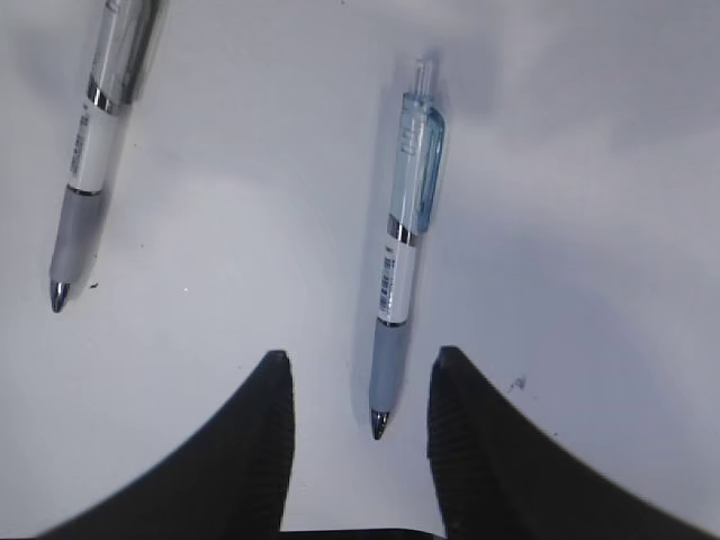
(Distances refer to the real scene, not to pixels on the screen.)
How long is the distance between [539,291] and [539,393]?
4.5cm

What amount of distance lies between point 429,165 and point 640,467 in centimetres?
15.5

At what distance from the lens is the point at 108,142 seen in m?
0.202

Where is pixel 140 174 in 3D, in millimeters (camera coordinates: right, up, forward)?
(-84, 28, 210)

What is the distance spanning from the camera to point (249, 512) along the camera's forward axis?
0.080m

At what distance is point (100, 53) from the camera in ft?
0.623

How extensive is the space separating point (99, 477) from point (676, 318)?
0.260 m

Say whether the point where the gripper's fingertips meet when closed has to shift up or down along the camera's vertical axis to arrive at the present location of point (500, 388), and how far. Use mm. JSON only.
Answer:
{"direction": "down", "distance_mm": 32}

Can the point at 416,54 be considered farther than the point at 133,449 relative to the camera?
No

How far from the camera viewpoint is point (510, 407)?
9.2cm

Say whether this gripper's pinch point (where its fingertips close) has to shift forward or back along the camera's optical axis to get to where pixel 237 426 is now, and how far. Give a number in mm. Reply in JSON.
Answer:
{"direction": "back", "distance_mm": 35}

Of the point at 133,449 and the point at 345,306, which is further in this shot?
the point at 133,449

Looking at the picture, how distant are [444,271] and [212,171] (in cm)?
9.6

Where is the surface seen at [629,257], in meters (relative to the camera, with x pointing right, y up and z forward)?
(0.097, -0.003, 0.202)

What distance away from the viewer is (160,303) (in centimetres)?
22.8

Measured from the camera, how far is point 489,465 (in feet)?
0.247

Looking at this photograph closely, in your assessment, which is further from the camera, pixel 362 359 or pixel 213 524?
pixel 362 359

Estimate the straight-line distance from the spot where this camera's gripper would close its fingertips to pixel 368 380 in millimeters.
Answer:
113

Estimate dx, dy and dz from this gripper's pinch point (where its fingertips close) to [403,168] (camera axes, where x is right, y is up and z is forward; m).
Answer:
(0.016, 0.054, 0.073)

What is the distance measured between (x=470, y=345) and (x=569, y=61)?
0.110 m

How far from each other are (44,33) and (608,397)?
0.824ft

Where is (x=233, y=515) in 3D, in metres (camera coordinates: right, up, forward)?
(-0.016, -0.034, 0.070)

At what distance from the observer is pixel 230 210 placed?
0.211 metres

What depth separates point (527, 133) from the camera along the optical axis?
19.1 cm

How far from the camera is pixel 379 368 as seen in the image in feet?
0.714

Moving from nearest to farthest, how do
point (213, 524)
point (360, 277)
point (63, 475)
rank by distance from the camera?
point (213, 524) → point (360, 277) → point (63, 475)

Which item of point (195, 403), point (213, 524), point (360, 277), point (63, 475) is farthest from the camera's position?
point (63, 475)
